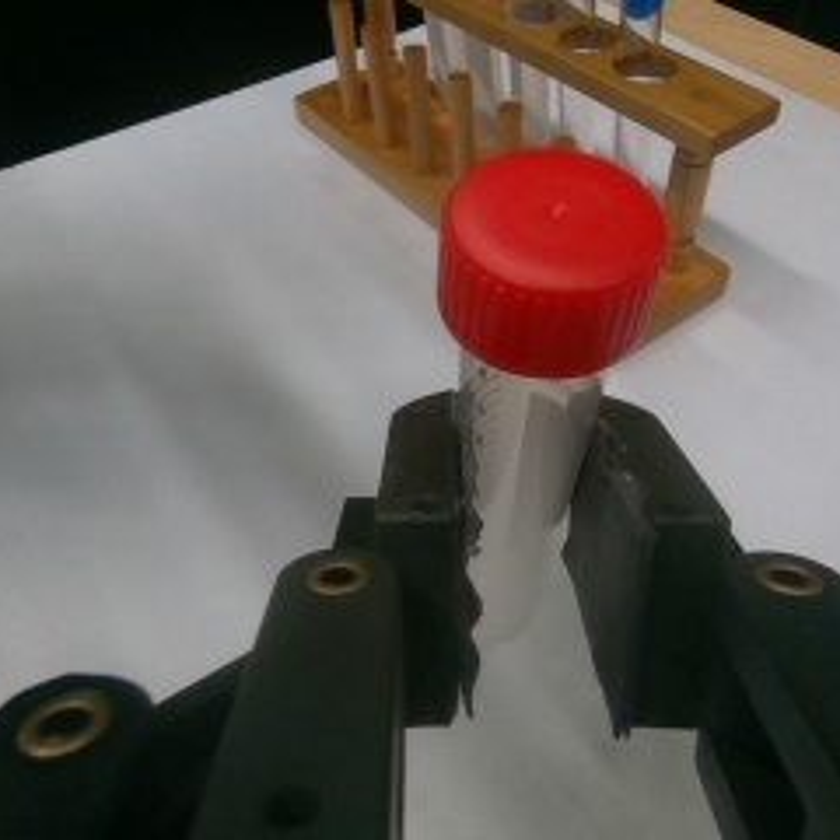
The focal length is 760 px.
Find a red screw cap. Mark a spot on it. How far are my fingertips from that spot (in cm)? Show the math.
Where the fingertips would meet: pixel (503, 463), depth ~ 11.2 cm
Red screw cap: pixel (554, 222), depth ~ 5.5 cm
Ahead = object depth - fingertip depth = 5.5 - 11.2 = -5.7 cm
Right of the fingertips ~ -0.1 cm
Down from the fingertips ~ -2.1 cm
Total distance = sqrt(ahead**2 + right**2 + down**2) = sqrt((-5.7)**2 + (-0.1)**2 + (-2.1)**2) = 6.1 cm
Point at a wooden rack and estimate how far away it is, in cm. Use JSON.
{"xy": [390, 120], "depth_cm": 36.4}
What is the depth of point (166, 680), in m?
0.221
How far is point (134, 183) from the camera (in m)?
0.387
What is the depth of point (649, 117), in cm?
25.7
